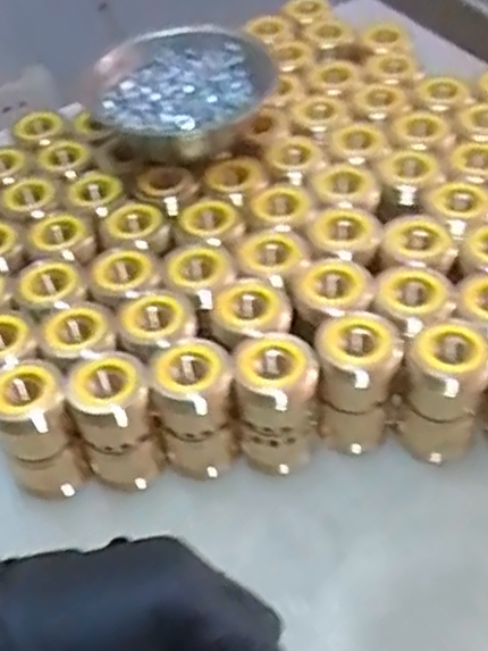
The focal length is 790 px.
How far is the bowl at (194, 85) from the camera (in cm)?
52.0
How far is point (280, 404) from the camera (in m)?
0.398
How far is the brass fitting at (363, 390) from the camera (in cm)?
41.9
